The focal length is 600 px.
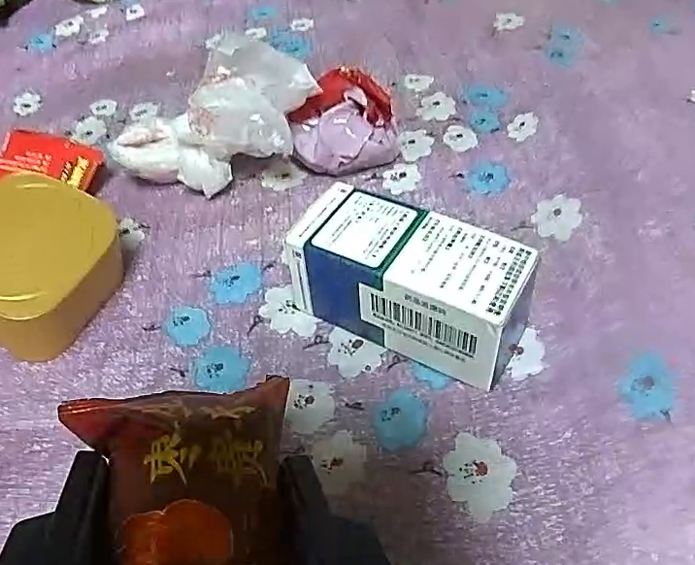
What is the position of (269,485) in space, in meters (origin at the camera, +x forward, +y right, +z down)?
(0.105, -0.013, 0.037)

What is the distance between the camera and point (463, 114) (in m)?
0.301

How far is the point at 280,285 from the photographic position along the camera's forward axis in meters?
0.225

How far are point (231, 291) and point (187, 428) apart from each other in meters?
0.123

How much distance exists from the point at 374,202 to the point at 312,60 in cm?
20.2

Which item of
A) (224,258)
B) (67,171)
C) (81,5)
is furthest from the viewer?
(81,5)

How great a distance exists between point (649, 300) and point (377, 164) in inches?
5.26

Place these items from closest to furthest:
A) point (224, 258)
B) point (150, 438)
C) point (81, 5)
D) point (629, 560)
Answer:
1. point (150, 438)
2. point (629, 560)
3. point (224, 258)
4. point (81, 5)

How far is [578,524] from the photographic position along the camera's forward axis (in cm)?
15.3

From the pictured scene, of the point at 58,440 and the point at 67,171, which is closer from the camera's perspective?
the point at 58,440

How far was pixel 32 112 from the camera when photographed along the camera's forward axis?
13.66 inches

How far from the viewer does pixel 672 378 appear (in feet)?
0.601

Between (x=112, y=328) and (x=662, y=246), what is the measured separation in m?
0.227

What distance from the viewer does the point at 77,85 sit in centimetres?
36.2

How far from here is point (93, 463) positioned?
101 millimetres

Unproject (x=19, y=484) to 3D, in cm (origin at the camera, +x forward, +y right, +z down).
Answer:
(16.7, -10.6, 6.8)

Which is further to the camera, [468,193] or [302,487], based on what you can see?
[468,193]

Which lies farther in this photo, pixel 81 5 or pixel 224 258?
pixel 81 5

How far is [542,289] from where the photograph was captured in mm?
214

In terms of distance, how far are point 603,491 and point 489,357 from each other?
5.4cm

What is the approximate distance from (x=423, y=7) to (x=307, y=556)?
1.371 ft

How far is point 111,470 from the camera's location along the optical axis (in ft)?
0.328

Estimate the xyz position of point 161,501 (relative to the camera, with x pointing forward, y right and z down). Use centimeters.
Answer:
(9.3, -3.0, 3.7)
